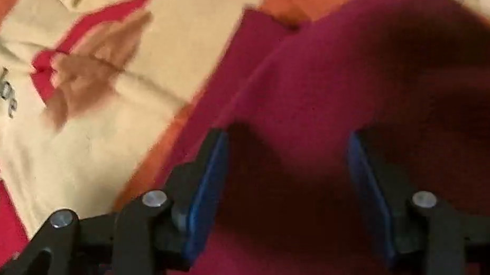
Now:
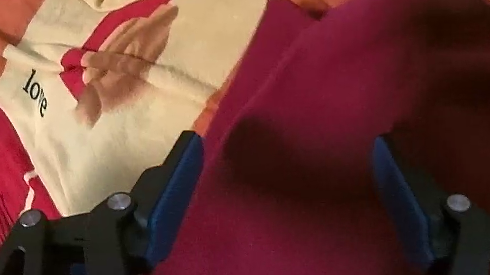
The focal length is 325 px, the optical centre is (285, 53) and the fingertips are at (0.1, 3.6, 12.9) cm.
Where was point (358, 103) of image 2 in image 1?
[335, 121]
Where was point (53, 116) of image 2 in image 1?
[21, 118]
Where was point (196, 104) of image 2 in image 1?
[163, 117]
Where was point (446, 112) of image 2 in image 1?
[430, 132]
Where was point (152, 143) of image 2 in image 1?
[116, 155]
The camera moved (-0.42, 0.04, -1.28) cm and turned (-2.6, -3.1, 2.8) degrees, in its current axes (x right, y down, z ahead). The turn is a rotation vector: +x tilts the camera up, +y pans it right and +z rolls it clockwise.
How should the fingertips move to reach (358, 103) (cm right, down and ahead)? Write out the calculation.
Match in image 1: (335, 121)
Lens distortion: small
With the camera's turn undone = (335, 121) rotated by (2.6, 3.1, -2.8) degrees = (356, 103)
Shift in x = 356 - 358 = -2 px, too small to triangulate
Estimated depth ≈ 13.4 cm
Right of the camera = (x - centre x) × depth / focal length = (358 - 285) × 13.4 / 325 = 3.0 cm
Down from the camera = (y - centre y) × depth / focal length = (103 - 53) × 13.4 / 325 = 2.1 cm
Offset = (right, down, depth) - fingertips = (3.0, 2.1, 13.4) - (0.1, 3.6, 12.9) = (2.9, -1.5, 0.5) cm
Between the fingers? maybe
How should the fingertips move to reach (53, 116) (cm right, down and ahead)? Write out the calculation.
Match in image 1: (21, 118)
Lens distortion: too large to triangulate
Estimated depth ≈ 23.7 cm
Right of the camera ≈ -21.2 cm
Down from the camera ≈ 5.7 cm
Offset = (right, down, depth) - fingertips = (-21.2, 5.7, 23.7) - (0.1, 3.6, 12.9) = (-21.3, 2.1, 10.8) cm
Between the fingers? no
